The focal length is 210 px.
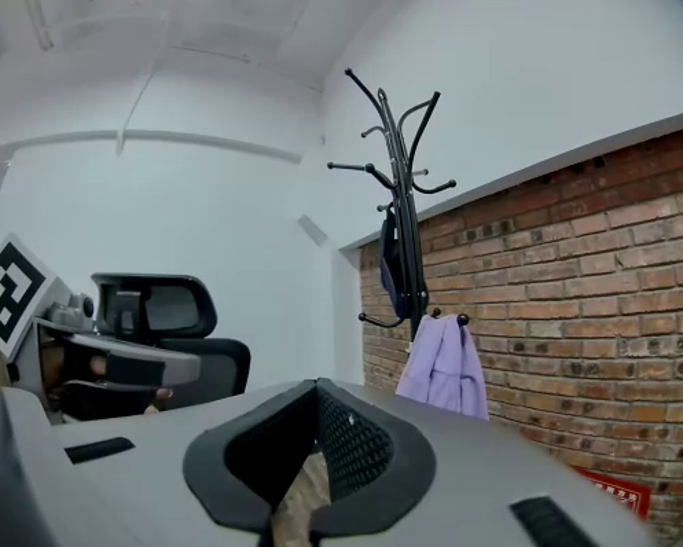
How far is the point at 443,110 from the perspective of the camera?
0.65 m

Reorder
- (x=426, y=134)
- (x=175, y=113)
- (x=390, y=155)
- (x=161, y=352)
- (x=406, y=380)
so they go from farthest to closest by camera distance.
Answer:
1. (x=175, y=113)
2. (x=426, y=134)
3. (x=390, y=155)
4. (x=406, y=380)
5. (x=161, y=352)

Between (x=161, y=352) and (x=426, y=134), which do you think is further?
(x=426, y=134)

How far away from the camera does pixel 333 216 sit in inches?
52.08

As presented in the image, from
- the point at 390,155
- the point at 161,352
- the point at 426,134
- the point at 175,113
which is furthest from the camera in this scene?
the point at 175,113

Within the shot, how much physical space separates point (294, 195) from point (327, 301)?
74.7cm

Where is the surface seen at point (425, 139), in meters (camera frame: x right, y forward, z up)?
(0.345, 0.737, 0.532)

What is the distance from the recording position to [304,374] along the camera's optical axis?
3.890 feet

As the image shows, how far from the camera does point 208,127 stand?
1.04m

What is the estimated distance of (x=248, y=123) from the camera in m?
1.19

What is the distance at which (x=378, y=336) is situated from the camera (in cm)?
115.2

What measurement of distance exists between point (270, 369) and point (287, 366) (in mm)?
110

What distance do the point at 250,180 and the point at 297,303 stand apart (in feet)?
2.77

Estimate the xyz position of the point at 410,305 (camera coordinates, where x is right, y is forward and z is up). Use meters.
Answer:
(0.158, 0.469, -0.073)

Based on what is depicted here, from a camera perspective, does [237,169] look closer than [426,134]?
No

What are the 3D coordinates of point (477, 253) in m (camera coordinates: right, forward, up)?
(0.511, 0.722, 0.076)

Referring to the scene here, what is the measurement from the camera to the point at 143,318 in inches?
12.16

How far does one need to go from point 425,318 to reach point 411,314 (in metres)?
0.05

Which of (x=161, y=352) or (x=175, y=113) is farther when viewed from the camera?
(x=175, y=113)

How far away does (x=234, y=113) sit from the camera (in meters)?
1.14

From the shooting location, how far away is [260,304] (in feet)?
3.68

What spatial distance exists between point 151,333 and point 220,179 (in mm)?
1094

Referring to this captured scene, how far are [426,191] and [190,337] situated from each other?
68.0cm
